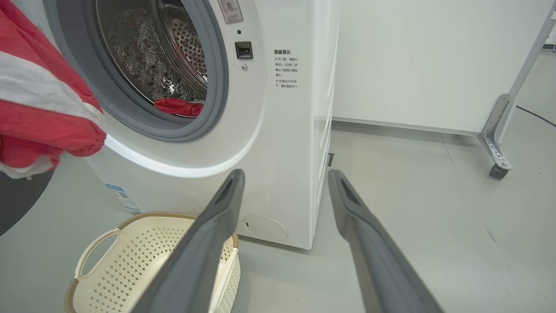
(1) What's the distance from my viewpoint to pixel x=475, y=254? I need it in millimeters.
Solution: 487
(2) Would you say pixel x=426, y=168 sits under 400 millimeters away from the camera? True or false?
Solution: False.
(3) I'd like the distance from the camera to pixel x=434, y=144. I need it in millimeters.
Solution: 817
